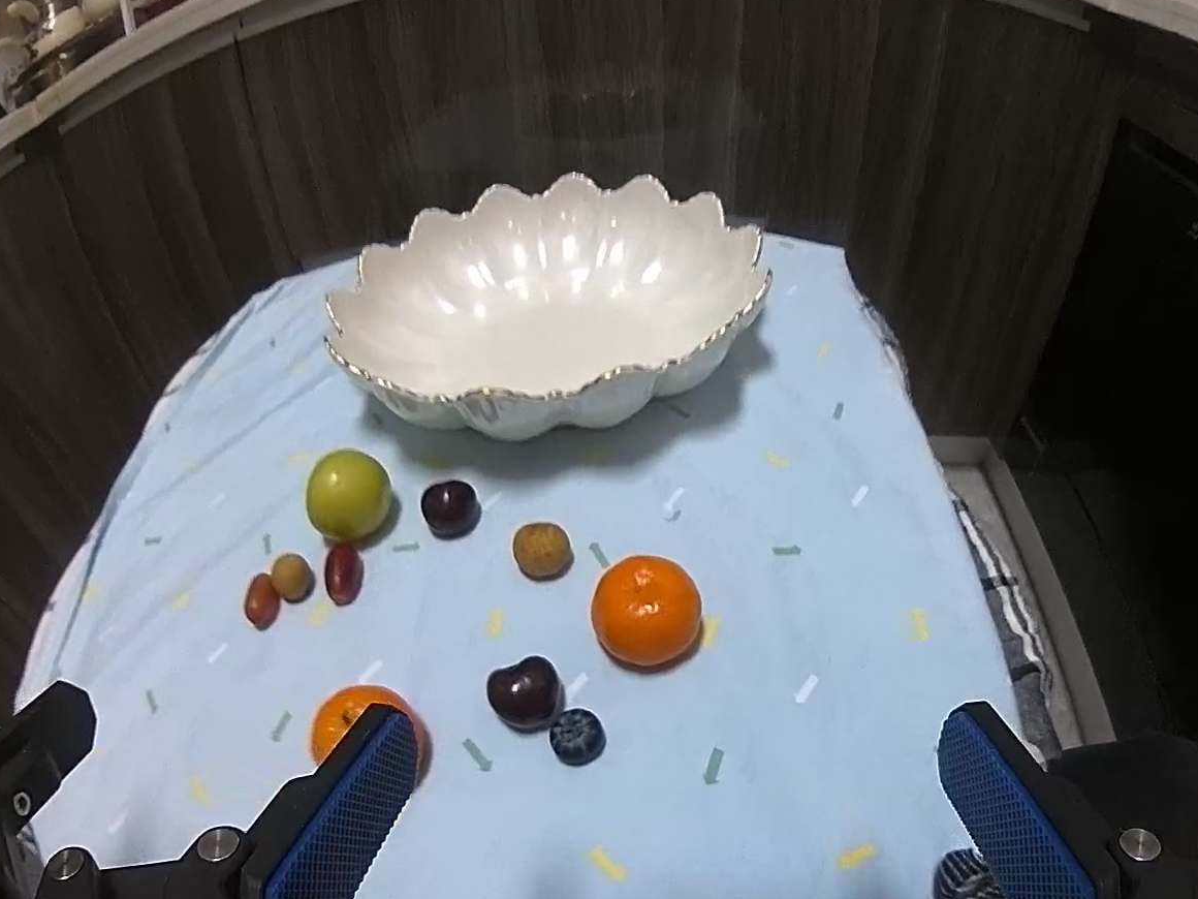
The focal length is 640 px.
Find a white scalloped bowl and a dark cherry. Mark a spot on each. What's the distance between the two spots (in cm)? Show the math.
White scalloped bowl: pixel (522, 316), depth: about 44.6 cm
Dark cherry: pixel (527, 694), depth: about 23.9 cm
Gap across the image: about 22.7 cm
Depth gap = 44.6 - 23.9 = 20.7 cm
Distance = sqrt(gap across the image^2 + depth gap^2) = sqrt(22.7^2 + 20.7^2) = 30.7 cm
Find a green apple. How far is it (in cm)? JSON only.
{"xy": [349, 489], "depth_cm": 29.1}
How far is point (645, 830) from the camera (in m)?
0.22
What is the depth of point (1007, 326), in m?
0.78
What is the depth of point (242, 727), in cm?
23.7
